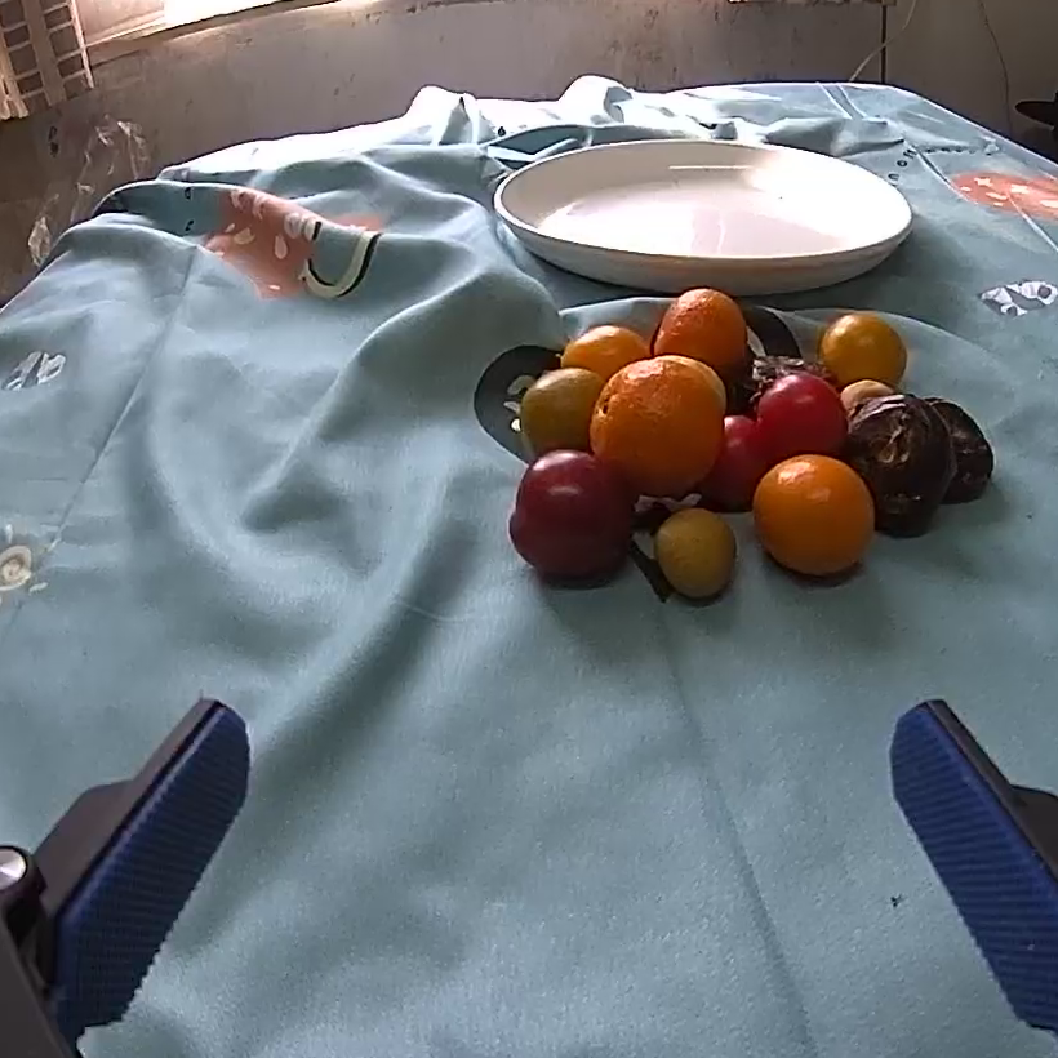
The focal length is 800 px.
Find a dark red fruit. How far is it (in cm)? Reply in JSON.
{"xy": [568, 524], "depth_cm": 24.0}
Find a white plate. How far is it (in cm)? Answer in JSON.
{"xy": [632, 216], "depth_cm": 49.8}
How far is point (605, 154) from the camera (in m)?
0.545
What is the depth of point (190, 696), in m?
0.219
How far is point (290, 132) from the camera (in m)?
1.179
